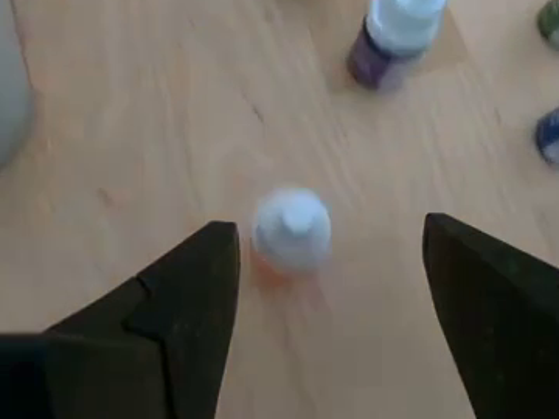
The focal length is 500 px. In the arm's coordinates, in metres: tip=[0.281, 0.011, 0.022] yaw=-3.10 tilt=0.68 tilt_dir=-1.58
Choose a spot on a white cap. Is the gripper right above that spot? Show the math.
White cap: at (409, 3)
Going straight down, the gripper lands at: (325, 243)
Offset right in the picture ≈ 0.019 m
Offset up in the picture ≈ 0.052 m
Picture right, in the arm's axes = (cos(yaw), sin(yaw)) = (cos(-3.10), sin(-3.10)) = (-0.999, -0.042)
Picture up, in the arm's axes = (-sin(yaw), cos(yaw)) = (0.042, -0.999)
Move = offset right · picture right + offset up · picture up = 0.019 · (-0.999, -0.042) + 0.052 · (0.042, -0.999) = (-0.017, -0.053) m
Target = tip + move = (0.281, 0.011) + (-0.017, -0.053) = (0.264, -0.042) m
Length of the move = √((-0.017)² + (-0.053)²) = 0.056 m
Lined up (within 0.02 m)? 0.056 ≥ 0.02, so no
